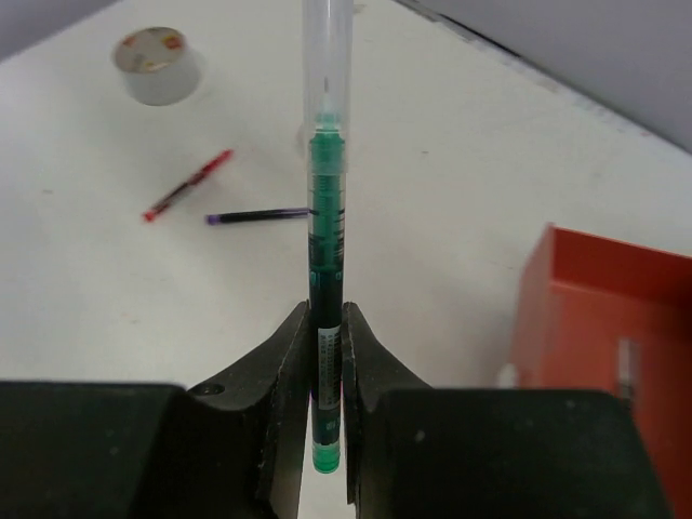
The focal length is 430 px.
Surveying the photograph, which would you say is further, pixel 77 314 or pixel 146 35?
pixel 146 35

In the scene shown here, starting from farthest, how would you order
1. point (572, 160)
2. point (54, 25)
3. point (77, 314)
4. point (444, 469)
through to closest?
1. point (54, 25)
2. point (572, 160)
3. point (77, 314)
4. point (444, 469)

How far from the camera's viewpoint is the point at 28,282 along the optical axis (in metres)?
0.405

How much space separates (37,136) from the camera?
0.490 metres

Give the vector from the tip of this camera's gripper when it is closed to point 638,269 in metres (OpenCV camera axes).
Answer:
(0.183, -0.014, 0.105)

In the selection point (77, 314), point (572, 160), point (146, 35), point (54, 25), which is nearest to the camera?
point (77, 314)

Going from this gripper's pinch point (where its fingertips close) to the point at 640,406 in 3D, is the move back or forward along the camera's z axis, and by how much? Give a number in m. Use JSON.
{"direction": "forward", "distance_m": 0.101}

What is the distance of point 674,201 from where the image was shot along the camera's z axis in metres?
0.405

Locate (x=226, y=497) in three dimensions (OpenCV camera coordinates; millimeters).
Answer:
(-15, 29, 53)

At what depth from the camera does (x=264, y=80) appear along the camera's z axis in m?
0.511

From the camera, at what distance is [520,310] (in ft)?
0.899

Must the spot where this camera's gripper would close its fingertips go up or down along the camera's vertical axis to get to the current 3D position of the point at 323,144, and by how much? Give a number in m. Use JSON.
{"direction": "up", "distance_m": 0.045}

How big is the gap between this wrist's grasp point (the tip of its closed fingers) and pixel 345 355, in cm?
5.2

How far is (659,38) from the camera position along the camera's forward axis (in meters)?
0.403

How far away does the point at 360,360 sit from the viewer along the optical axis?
9.3 cm

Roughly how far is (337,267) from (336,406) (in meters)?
0.046

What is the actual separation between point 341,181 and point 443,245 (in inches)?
12.15

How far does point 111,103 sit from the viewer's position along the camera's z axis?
508 mm

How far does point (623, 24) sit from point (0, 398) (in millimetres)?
551

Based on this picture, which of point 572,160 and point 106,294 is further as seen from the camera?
point 572,160

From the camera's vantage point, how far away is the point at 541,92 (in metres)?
0.478

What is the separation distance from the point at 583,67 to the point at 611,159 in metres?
0.123

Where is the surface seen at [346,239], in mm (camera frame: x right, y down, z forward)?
(0, -25, 406)

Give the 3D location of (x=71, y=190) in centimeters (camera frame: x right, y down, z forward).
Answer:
(-29.6, -8.1, 45.2)

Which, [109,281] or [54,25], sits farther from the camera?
[54,25]

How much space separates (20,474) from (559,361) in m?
0.288

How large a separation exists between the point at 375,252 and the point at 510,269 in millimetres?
124
